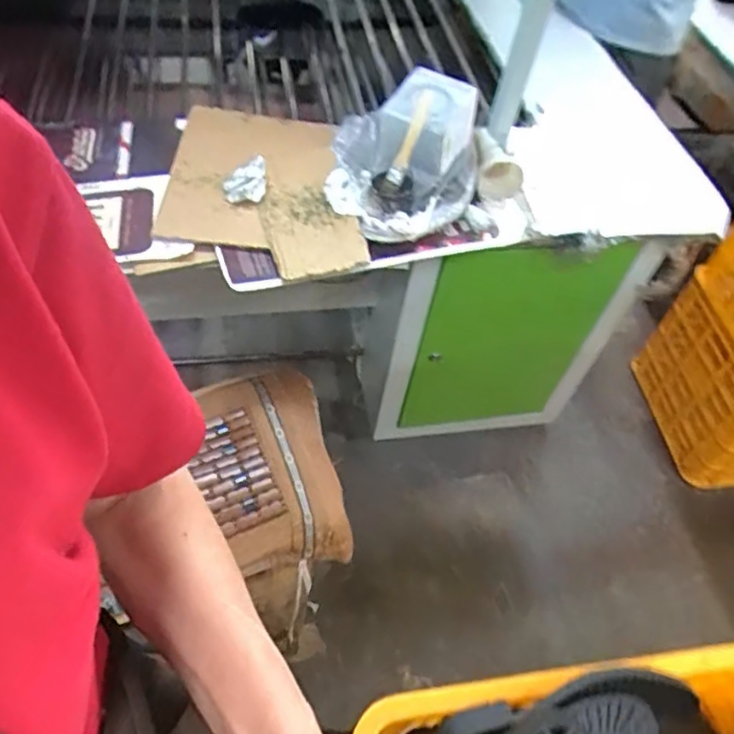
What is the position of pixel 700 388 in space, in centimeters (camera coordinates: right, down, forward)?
(85.0, 5.5, 156.9)

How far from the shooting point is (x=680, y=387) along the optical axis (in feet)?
5.390

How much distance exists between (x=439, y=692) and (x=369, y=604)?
0.877 meters

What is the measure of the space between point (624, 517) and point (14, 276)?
158.3 cm

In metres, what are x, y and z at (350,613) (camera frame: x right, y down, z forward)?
(-0.037, 0.556, 1.388)

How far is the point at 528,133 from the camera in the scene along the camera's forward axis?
81.07 inches

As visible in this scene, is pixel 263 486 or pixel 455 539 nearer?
pixel 263 486

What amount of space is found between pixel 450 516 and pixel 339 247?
849mm

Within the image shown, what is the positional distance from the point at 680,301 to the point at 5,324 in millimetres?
1757

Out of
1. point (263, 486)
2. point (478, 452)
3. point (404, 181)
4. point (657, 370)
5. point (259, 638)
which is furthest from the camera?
point (657, 370)

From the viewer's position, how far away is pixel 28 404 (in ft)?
0.675

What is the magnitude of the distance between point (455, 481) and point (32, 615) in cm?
140.4

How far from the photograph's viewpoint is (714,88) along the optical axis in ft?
7.040

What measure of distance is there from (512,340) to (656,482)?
629mm

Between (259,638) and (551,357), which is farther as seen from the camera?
(551,357)

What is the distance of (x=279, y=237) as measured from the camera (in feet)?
2.829

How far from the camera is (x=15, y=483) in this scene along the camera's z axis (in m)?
0.193

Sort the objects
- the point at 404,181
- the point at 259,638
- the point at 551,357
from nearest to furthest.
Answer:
the point at 259,638, the point at 404,181, the point at 551,357

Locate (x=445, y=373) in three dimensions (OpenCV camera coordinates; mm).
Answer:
(182, 15, 1425)

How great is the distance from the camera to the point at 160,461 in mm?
341

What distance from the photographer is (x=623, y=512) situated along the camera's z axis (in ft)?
5.057

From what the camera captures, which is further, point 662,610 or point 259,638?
point 662,610

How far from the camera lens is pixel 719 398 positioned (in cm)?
152.3
